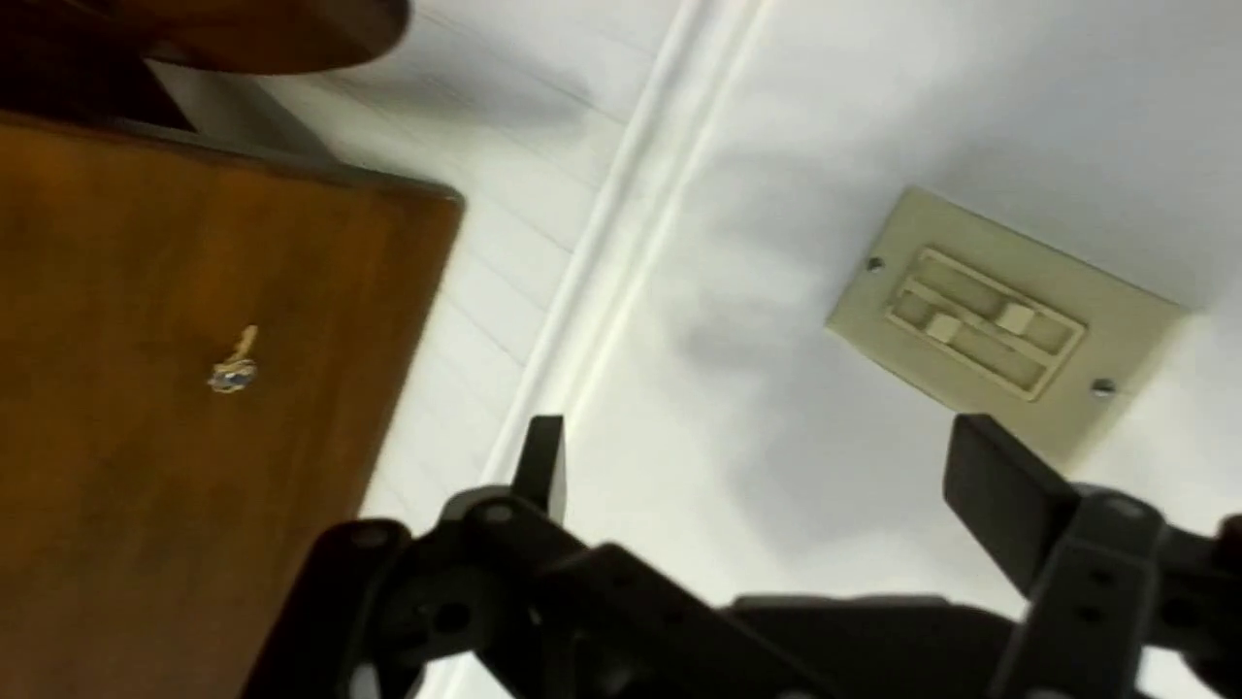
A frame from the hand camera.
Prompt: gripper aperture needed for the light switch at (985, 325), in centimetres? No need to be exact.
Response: 7 cm.

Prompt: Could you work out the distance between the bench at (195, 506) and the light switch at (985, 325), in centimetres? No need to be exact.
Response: 54 cm.

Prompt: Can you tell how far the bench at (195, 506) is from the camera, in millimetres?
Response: 529 mm.

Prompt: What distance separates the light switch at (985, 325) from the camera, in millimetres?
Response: 277 mm.

